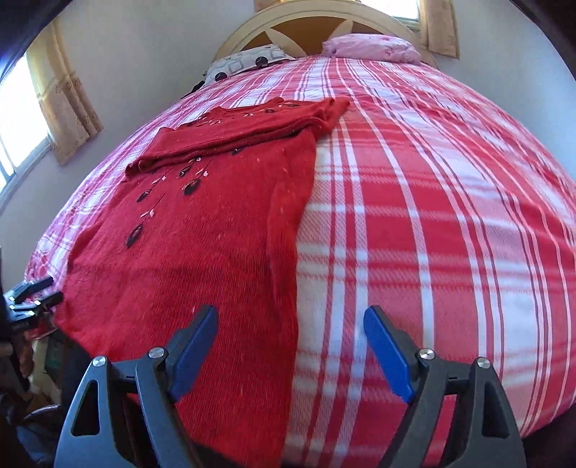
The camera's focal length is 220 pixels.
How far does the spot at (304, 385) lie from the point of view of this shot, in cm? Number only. 10.5
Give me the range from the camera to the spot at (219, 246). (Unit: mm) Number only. 158
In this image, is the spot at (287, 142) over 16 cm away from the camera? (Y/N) Y.
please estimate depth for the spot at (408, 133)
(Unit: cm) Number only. 22.6
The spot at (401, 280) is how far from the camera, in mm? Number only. 121
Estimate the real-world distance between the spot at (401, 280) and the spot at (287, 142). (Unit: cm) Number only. 18.7
